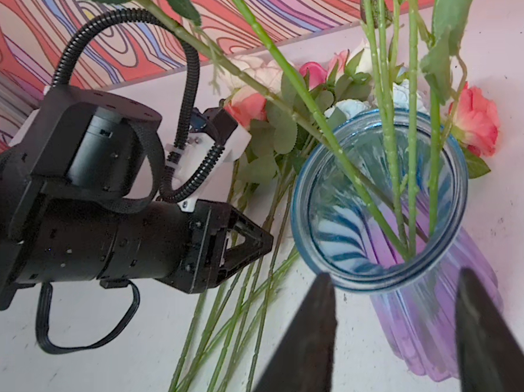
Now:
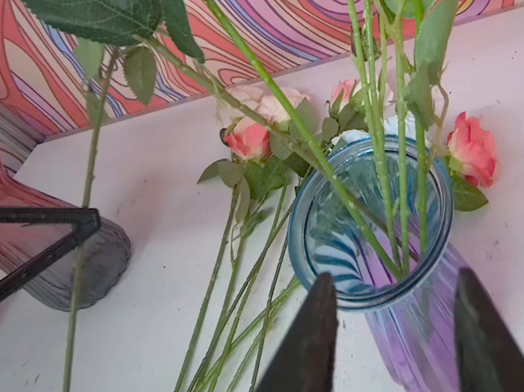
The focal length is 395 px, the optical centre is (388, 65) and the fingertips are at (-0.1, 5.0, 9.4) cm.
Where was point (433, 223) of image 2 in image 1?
[443, 203]
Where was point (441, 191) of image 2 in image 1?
[455, 171]
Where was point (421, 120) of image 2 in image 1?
[438, 93]
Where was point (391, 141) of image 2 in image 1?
[401, 115]
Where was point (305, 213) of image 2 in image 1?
[308, 187]
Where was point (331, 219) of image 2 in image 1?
[335, 193]
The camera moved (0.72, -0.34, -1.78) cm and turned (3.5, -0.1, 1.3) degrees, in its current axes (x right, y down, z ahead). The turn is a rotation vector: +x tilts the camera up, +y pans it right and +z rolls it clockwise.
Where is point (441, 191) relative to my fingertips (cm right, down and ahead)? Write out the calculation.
Match in image 1: (455, 171)
Lens distortion: small
With the camera's turn undone = (455, 171) rotated by (-3.5, 0.1, -1.3) degrees = (460, 196)
Shift in x = 460 - 441 = 19 px
Pixels from centre = 460 - 388 = 72 px
Depth = (focal length * move right - pixels from centre * move ahead) / shift = (395 * 0.72 - 72 * (-1.78)) / 19 = (284.4 - (-128.16)) / 19 = 412.56 / 19 = 21.7 cm
Right of the camera ≈ 2.9 cm
Down from the camera ≈ 6.5 cm
From the fingertips = (right, down, depth) - fingertips = (2.9, 6.5, 21.7) - (-0.1, 5.0, 9.4) = (3.0, 1.5, 12.3) cm
Would closing now pinch that exact spot? no
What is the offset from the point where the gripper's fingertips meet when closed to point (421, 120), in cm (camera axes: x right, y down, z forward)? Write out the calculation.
Match in image 1: (438, 93)
Lens distortion: small
With the camera's turn undone = (438, 93) rotated by (-3.5, 0.1, -1.3) degrees = (440, 116)
Shift in x = 440 - 421 = 19 px
Pixels from centre = 440 - 388 = 52 px
Depth = (focal length * move right - pixels from centre * move ahead) / shift = (395 * 0.72 - 52 * (-1.78)) / 19 = (284.4 - (-92.56)) / 19 = 376.96 / 19 = 19.8 cm
Right of the camera ≈ 1.7 cm
Down from the camera ≈ 2.6 cm
From the fingertips = (right, down, depth) - fingertips = (1.7, 2.6, 19.8) - (-0.1, 5.0, 9.4) = (1.8, -2.4, 10.4) cm
Would closing now pinch that exact spot? no
